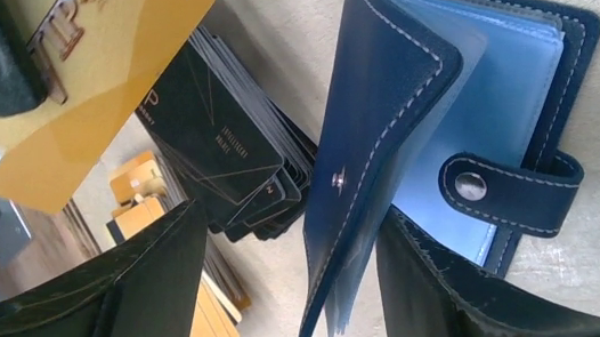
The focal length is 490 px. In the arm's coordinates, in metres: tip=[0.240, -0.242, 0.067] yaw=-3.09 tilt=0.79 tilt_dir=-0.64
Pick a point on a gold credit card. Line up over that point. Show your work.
Gold credit card: at (51, 49)
Going straight down, the gripper lands at: (307, 201)
Offset right in the picture: about -0.045 m
Offset up in the picture: about 0.050 m
Picture right, in the arm's axes = (cos(yaw), sin(yaw)) = (cos(-3.09), sin(-3.09)) = (-0.999, -0.052)
Picture up, in the arm's axes = (-sin(yaw), cos(yaw)) = (0.052, -0.999)
Move = offset right * picture right + offset up * picture up = -0.045 * (-0.999, -0.052) + 0.050 * (0.052, -0.999) = (0.048, -0.048) m
Goal = tip + move = (0.240, -0.242) + (0.048, -0.048) = (0.288, -0.290) m
Length of the move = sqrt(0.048^2 + (-0.048)^2) = 0.068 m
Lined up before moving (within 0.02 m)? 0.068 >= 0.02, so no
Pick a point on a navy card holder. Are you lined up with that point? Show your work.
Navy card holder: at (508, 99)
Going straight down, the gripper lands at: (307, 201)
Offset right in the picture: about 0.045 m
Offset up in the picture: about 0.033 m
Picture right, in the arm's axes = (cos(yaw), sin(yaw)) = (cos(-3.09), sin(-3.09)) = (-0.999, -0.052)
Picture up, in the arm's axes = (-sin(yaw), cos(yaw)) = (0.052, -0.999)
Move = offset right * picture right + offset up * picture up = 0.045 * (-0.999, -0.052) + 0.033 * (0.052, -0.999) = (-0.043, -0.035) m
Goal = tip + move = (0.240, -0.242) + (-0.043, -0.035) = (0.197, -0.277) m
Length of the move = sqrt((-0.043)^2 + (-0.035)^2) = 0.055 m
Lined up (within 0.02 m)? 0.055 >= 0.02, so no
